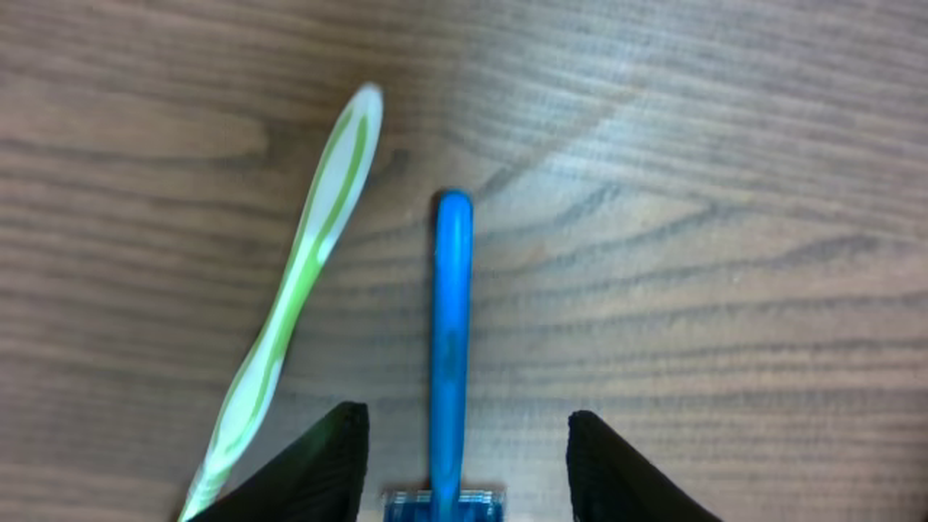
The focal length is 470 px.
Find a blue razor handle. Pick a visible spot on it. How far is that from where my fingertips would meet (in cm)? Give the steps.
Where the fingertips would meet: pixel (460, 429), depth: about 9.5 cm
Blue razor handle: pixel (456, 210), depth: about 13.4 cm
Forward = object depth - fingertip depth = 13.4 - 9.5 = 3.9 cm
Right of the fingertips: about -0.2 cm
Down from the fingertips: about -4.8 cm
Total distance = sqrt(forward^2 + right^2 + down^2) = sqrt(3.9^2 + (-0.2)^2 + (-4.8)^2) = 6.2 cm
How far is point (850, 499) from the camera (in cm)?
17.1
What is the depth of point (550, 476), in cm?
16.3
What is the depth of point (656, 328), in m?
0.15
